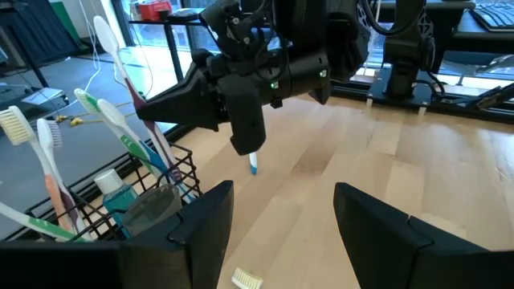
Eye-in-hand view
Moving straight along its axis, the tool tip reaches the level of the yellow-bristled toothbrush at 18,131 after 5 inches.
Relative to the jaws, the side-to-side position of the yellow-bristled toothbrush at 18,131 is 9 inches left.
